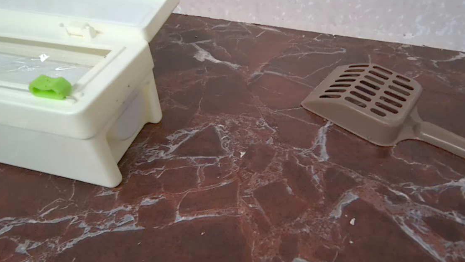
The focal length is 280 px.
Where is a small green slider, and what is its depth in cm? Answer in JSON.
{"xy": [46, 87], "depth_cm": 17.2}
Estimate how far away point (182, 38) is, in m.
0.391
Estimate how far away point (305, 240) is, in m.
0.198
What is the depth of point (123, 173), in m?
0.235
